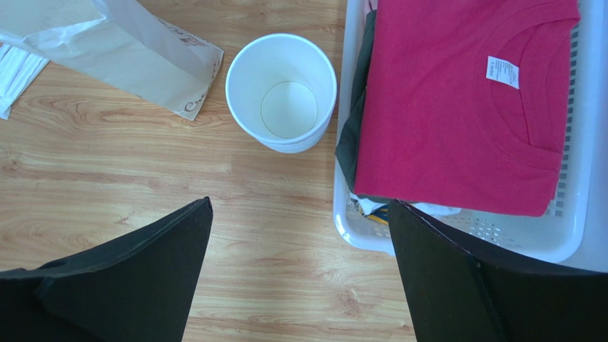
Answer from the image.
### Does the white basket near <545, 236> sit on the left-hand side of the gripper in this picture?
No

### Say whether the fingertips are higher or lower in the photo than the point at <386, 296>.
The fingertips are higher in the photo.

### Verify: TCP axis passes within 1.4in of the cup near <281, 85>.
No

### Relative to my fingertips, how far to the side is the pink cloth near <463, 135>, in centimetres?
16.6cm right.

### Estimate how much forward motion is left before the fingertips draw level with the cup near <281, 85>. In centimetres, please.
19.8cm along the approach axis.

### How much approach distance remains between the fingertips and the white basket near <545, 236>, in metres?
It's 0.074m.

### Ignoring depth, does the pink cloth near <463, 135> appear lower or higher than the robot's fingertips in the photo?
In the photo, the pink cloth near <463, 135> appears higher than the robot's fingertips.

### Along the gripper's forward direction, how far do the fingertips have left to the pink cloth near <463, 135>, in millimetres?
About 143mm.

